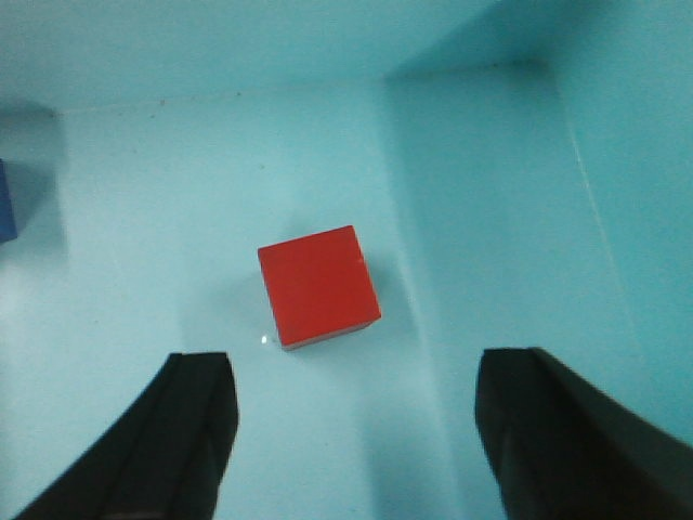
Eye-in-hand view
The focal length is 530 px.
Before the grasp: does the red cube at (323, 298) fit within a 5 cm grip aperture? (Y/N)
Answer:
Y
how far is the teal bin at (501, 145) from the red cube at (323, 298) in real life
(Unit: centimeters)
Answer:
12.5
